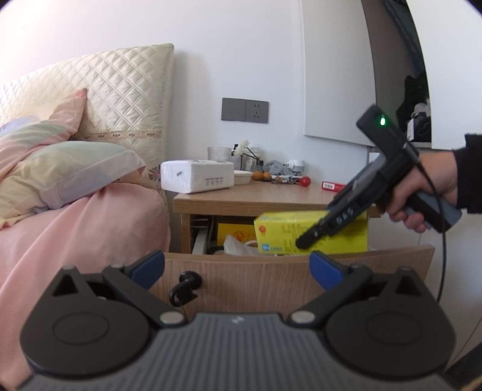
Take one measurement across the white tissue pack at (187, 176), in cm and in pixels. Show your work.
Real span ≈ 15.5 cm
Edges: (160, 176), (233, 176)
Span in the image = 233 - 160 = 73 px
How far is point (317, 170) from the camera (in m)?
0.836
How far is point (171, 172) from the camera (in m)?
0.405
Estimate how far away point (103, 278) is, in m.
0.078
